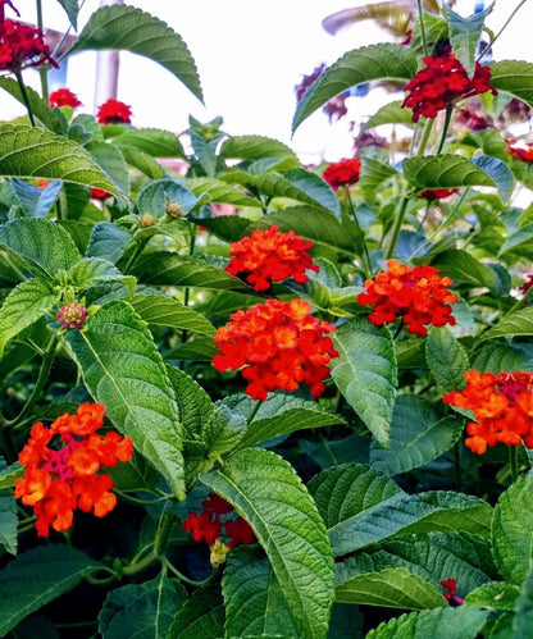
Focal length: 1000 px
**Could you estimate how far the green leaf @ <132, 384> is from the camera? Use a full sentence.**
From the viewpoint of this photo, the green leaf @ <132, 384> is 27.9cm away.

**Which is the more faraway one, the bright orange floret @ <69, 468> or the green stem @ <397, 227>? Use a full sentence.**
In this photo, of the bright orange floret @ <69, 468> and the green stem @ <397, 227>, the more distant one is the green stem.

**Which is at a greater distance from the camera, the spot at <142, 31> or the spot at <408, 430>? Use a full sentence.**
For the spot at <142, 31> versus the spot at <408, 430>, the deeper object is the spot at <142, 31>.

